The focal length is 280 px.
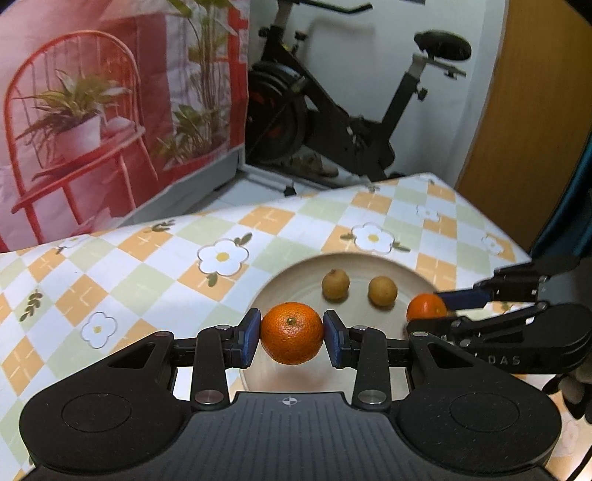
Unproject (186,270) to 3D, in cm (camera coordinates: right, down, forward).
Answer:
(-10.9, 2.1, 27.9)

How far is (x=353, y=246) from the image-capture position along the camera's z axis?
31.8 centimetres

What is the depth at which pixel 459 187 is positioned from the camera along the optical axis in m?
0.66

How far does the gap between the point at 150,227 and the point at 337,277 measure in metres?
0.24

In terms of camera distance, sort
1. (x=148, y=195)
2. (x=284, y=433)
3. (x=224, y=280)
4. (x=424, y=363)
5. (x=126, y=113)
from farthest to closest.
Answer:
(x=148, y=195), (x=126, y=113), (x=224, y=280), (x=424, y=363), (x=284, y=433)

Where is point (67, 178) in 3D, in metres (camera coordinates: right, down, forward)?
(-0.570, -0.184, 0.522)

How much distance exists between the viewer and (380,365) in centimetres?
7.5

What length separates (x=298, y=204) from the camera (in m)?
0.38

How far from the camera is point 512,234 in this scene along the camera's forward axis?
2.040ft

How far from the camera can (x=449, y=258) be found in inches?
12.30

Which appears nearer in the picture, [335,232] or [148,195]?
[335,232]

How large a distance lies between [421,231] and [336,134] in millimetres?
840

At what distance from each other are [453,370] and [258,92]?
4.064ft

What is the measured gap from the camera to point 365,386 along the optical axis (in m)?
0.07

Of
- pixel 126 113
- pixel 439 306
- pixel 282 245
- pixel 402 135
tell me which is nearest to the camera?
pixel 439 306

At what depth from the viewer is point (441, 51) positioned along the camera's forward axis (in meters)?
0.62

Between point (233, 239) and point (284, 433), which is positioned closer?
point (284, 433)

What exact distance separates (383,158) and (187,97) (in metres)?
0.79

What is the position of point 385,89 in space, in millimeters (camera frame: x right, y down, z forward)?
(432, -726, 1048)

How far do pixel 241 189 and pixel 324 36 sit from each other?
33.73 inches

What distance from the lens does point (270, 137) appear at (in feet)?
3.93

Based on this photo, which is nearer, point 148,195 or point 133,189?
point 133,189

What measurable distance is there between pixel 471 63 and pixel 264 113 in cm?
95.7
